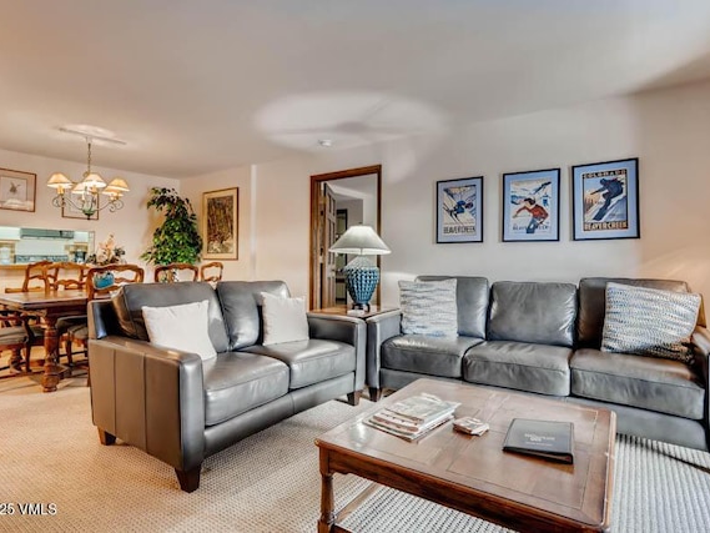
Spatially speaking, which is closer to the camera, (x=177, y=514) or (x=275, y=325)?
(x=177, y=514)

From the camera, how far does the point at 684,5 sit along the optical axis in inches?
77.0

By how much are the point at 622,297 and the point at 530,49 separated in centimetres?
161

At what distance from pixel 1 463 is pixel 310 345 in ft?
5.45

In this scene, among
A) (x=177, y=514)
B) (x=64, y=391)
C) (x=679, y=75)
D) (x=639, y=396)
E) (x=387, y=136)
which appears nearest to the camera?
(x=177, y=514)

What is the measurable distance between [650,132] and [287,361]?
303 cm

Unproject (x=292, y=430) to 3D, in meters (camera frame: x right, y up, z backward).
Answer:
(-0.38, -0.99, -2.50)

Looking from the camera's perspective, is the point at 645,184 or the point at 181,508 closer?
the point at 181,508

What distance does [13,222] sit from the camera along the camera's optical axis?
4877 millimetres

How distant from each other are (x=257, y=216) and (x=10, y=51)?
3.08 m

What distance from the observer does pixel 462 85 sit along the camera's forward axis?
115 inches

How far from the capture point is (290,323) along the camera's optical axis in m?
2.89

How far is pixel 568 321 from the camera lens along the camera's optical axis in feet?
9.34

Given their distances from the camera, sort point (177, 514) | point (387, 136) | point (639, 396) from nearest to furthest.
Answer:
point (177, 514) < point (639, 396) < point (387, 136)

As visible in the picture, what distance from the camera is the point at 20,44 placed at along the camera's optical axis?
2399mm

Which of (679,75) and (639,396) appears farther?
(679,75)

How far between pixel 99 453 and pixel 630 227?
12.2 feet

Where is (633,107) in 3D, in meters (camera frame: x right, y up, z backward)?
(2.08, 1.18, -3.01)

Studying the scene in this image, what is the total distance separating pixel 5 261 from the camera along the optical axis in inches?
187

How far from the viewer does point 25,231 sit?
4.93 meters

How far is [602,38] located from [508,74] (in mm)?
588

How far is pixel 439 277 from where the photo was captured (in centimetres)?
354

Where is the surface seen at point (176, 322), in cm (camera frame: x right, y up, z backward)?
(-98, -31, -230)
